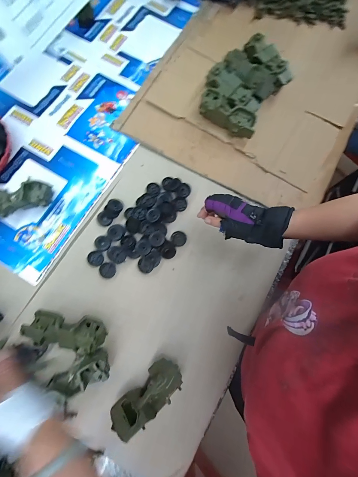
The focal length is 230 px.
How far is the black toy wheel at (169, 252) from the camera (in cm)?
63.6
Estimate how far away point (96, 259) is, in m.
0.63
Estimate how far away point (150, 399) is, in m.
0.50
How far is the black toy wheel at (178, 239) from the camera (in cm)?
65.9
